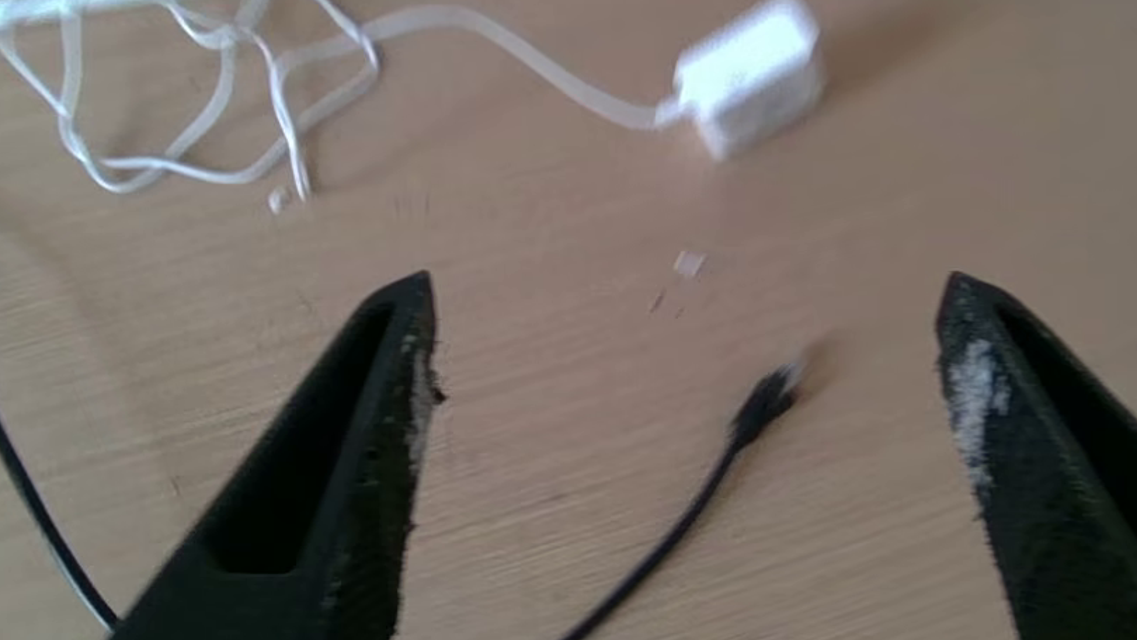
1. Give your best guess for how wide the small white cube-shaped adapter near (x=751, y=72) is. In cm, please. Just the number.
6.2
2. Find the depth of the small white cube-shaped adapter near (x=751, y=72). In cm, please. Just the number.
38.4
